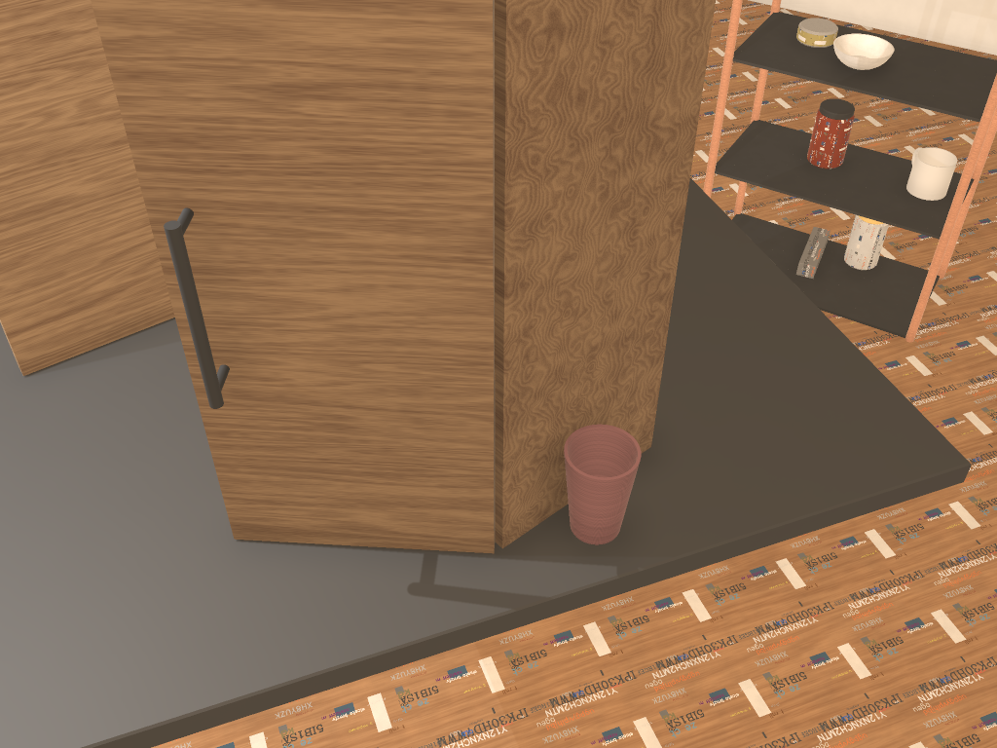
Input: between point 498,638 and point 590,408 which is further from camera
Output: point 498,638
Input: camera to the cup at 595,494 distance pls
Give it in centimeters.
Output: 89.6 cm
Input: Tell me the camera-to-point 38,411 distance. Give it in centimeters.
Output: 108.2 cm
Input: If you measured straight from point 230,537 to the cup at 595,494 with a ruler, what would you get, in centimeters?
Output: 34.1 cm
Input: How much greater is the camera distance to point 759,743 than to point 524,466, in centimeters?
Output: 77.6 cm
